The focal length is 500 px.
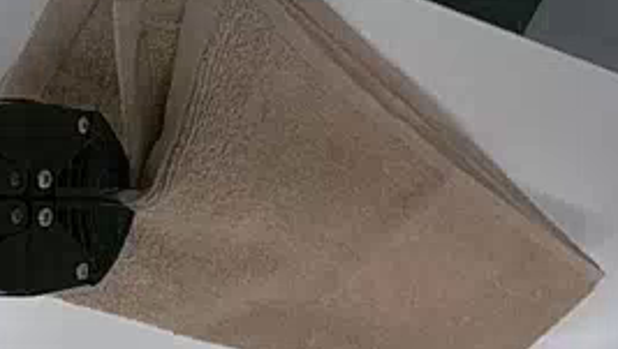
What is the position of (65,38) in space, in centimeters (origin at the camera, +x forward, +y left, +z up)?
(23.6, 11.4, 6.4)

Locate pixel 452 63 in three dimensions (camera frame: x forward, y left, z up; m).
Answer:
(0.293, -0.083, 0.064)

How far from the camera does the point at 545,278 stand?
367mm

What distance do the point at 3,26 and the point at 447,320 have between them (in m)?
0.331

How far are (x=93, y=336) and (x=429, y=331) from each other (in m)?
0.235

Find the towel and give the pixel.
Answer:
(348, 220)

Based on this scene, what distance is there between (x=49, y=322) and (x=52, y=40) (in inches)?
6.93

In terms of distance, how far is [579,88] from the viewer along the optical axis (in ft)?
1.063

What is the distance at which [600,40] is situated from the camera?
4.166ft

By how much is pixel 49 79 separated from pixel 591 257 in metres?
0.402

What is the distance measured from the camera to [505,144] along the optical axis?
329 mm

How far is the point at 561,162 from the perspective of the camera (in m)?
0.349

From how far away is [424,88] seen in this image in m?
0.296

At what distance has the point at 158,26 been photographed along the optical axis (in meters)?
0.236

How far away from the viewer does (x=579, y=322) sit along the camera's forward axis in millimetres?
440

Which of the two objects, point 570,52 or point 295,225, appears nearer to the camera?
point 295,225

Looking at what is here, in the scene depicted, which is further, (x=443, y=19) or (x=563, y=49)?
(x=563, y=49)

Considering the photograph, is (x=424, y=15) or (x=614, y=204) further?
(x=614, y=204)
